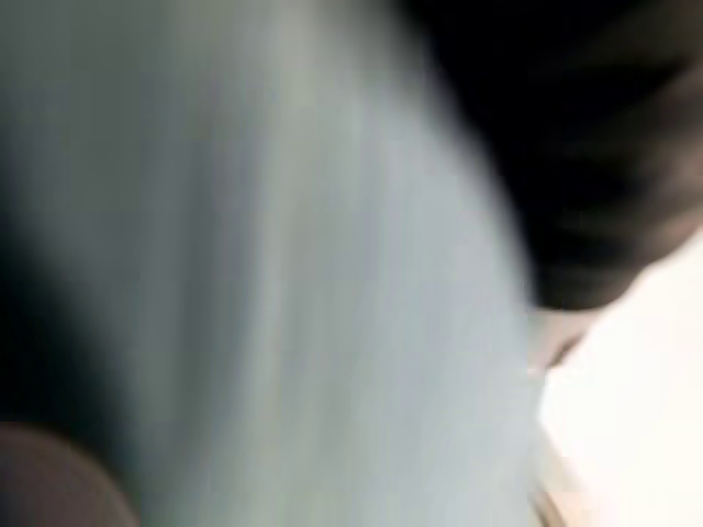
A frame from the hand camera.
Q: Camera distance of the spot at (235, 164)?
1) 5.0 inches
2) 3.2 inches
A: 2) 3.2 inches
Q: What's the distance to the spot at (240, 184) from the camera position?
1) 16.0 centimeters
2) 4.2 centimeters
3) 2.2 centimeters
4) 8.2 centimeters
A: 4) 8.2 centimeters
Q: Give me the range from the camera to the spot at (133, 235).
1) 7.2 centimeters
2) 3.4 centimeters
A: 1) 7.2 centimeters
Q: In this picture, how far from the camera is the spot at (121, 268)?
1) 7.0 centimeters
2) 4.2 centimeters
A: 1) 7.0 centimeters
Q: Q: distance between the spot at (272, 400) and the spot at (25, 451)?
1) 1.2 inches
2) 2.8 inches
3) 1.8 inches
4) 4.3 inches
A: 3) 1.8 inches
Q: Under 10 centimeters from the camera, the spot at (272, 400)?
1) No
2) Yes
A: 2) Yes
